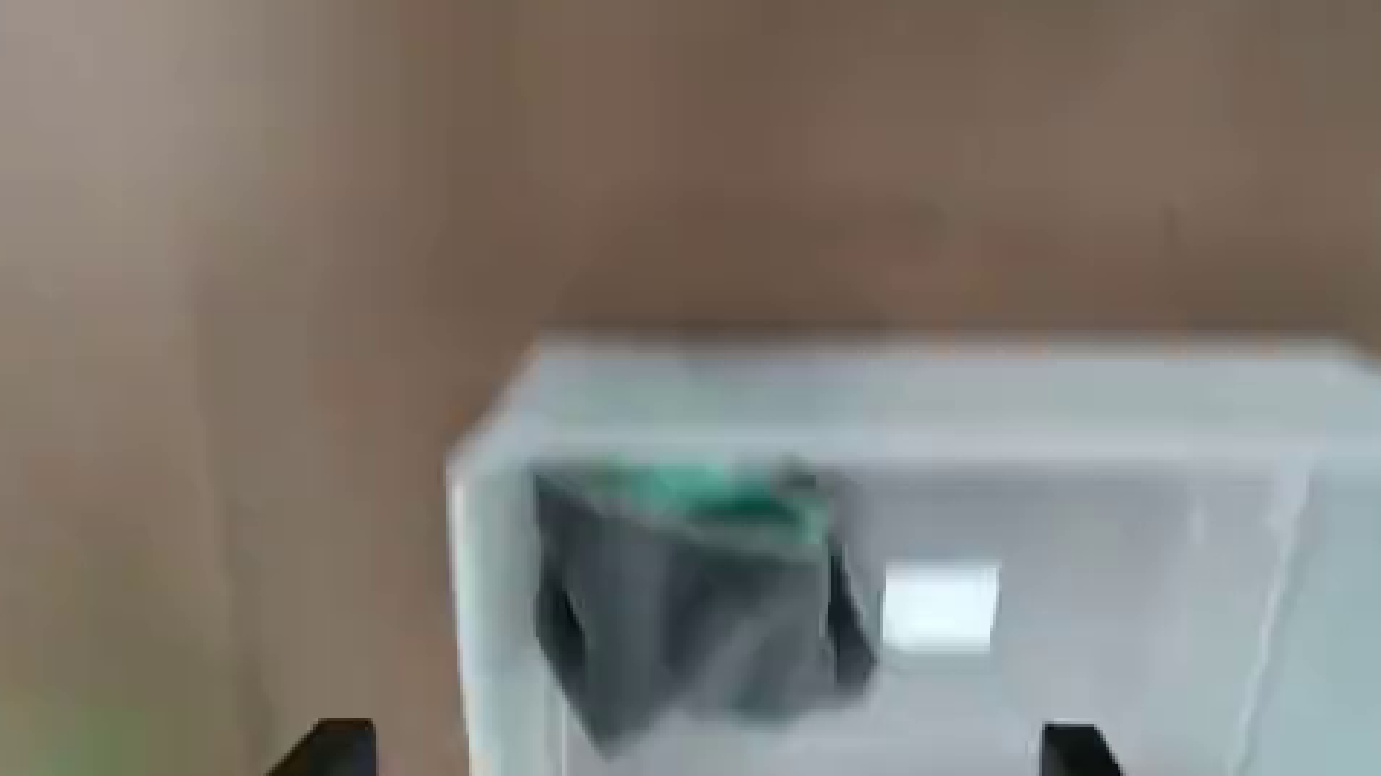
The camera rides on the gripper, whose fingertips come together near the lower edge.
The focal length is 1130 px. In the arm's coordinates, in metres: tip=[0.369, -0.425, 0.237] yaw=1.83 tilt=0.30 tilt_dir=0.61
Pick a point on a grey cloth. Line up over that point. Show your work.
Grey cloth: pixel (664, 612)
Going straight down, the gripper lands at: (684, 237)
Gap right in the image ≈ -0.014 m
Gap up in the image ≈ -0.123 m
Image right, in the arm's axes = (cos(yaw), sin(yaw)) = (cos(1.83), sin(1.83)) = (-0.256, 0.967)
Image up, in the arm's axes = (-sin(yaw), cos(yaw)) = (-0.967, -0.256)
Move = gap right × image right + gap up × image up = -0.014 × (-0.256, 0.967) + (-0.123) × (-0.967, -0.256) = (0.123, 0.018) m
Target = tip + move = (0.369, -0.425) + (0.123, 0.018) = (0.492, -0.407) m
Length of the move = √(0.123² + 0.018²) = 0.124 m
Lined up before moving (within 0.02 m)? 0.124 ≥ 0.02, so no
